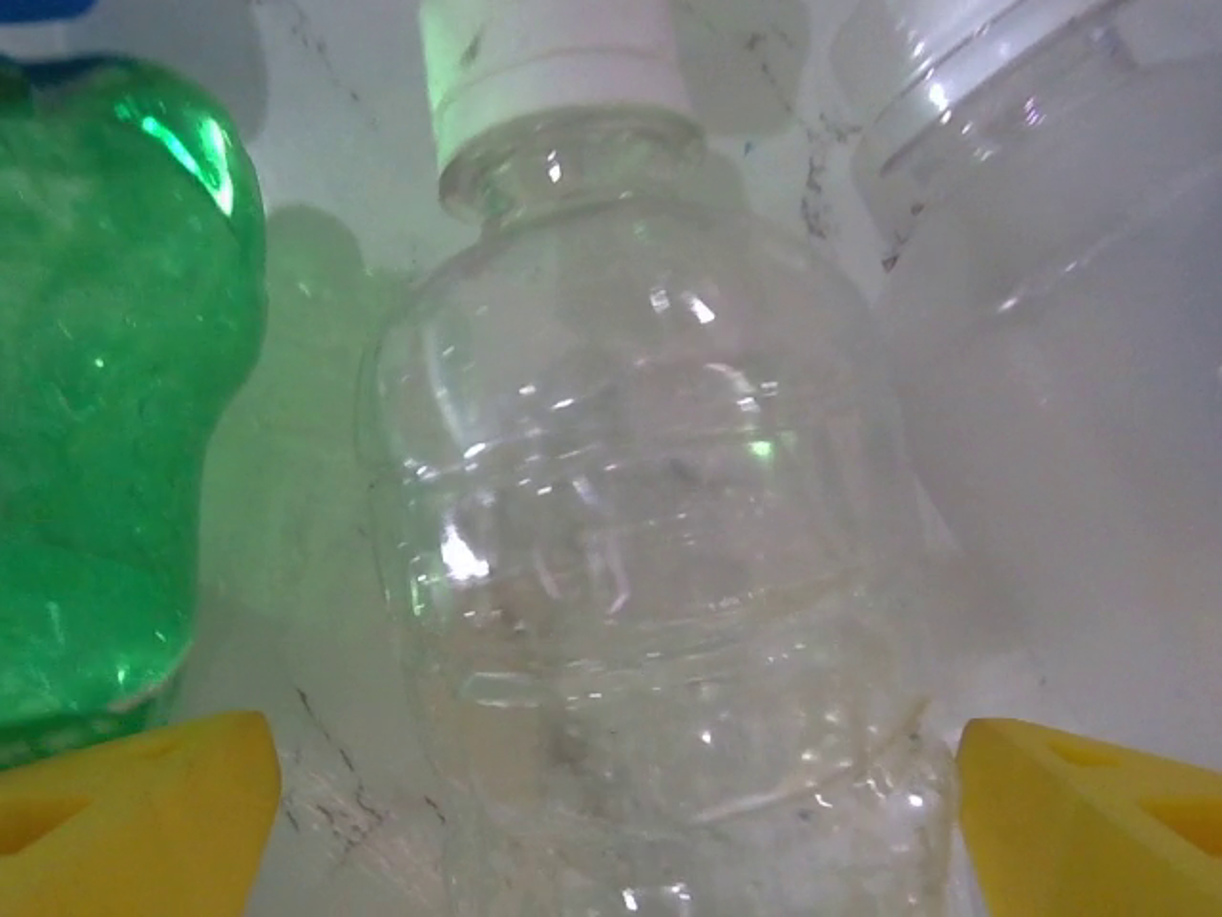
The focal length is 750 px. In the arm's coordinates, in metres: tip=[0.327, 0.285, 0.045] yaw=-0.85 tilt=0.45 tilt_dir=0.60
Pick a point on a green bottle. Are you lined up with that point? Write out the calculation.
Green bottle: pixel (105, 402)
Spot straight below the gripper: (605, 684)
Gap right in the picture ≈ -0.059 m
Gap up in the picture ≈ 0.043 m
Picture right, in the arm's axes = (cos(yaw), sin(yaw)) = (cos(-0.85), sin(-0.85)) = (0.660, -0.751)
Picture up, in the arm's axes = (-sin(yaw), cos(yaw)) = (0.751, 0.660)
Move = gap right × picture right + gap up × picture up = -0.059 × (0.660, -0.751) + 0.043 × (0.751, 0.660) = (-0.007, 0.073) m
Target = tip + move = (0.327, 0.285) + (-0.007, 0.073) = (0.320, 0.358) m
Length of the move = √((-0.007)² + 0.073²) = 0.073 m
Lined up (within 0.02 m)? 0.073 ≥ 0.02, so no
